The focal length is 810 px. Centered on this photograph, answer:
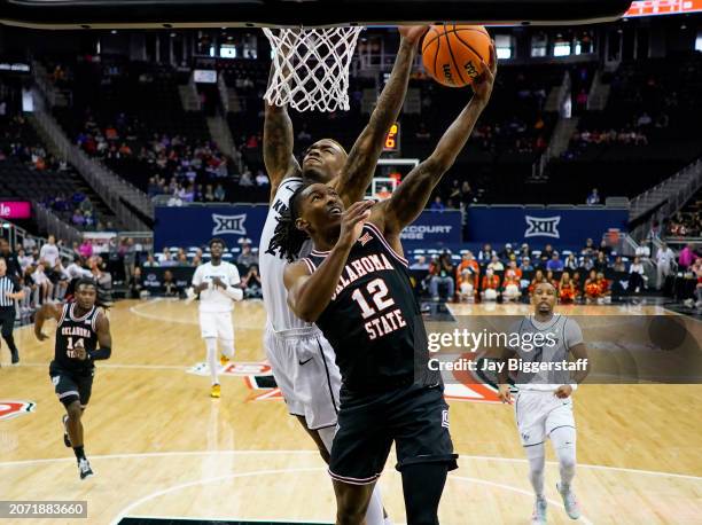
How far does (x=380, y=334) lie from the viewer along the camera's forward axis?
11.2ft

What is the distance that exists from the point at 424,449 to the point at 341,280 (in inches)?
31.1

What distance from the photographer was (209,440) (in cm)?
781

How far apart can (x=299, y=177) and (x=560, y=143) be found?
27692 mm

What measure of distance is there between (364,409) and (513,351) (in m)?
2.53

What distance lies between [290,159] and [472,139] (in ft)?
85.7

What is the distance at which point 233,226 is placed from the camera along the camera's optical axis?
23.7 metres

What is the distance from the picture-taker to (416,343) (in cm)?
348

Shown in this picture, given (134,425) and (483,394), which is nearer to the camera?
(134,425)

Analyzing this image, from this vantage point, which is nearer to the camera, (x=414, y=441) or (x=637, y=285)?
(x=414, y=441)

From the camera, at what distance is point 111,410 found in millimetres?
9086

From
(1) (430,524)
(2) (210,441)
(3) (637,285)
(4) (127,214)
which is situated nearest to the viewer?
(1) (430,524)

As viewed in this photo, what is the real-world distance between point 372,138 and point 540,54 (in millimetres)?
33769

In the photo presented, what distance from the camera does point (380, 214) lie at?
3.67m

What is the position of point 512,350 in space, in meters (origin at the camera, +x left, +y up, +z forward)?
(-1.13, -0.62, 5.71)

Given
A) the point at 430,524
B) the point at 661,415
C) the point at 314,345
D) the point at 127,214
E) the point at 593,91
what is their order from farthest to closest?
the point at 593,91, the point at 127,214, the point at 661,415, the point at 314,345, the point at 430,524

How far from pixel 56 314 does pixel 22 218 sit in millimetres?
17948

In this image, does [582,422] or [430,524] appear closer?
[430,524]

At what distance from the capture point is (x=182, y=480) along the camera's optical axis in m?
6.55

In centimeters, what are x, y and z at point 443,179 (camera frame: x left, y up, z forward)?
(-318, 286, 2798)

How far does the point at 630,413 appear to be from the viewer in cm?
932

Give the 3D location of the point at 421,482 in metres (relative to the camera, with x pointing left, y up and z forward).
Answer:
(-0.29, -0.89, 3.29)

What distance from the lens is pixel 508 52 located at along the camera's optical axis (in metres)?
35.4
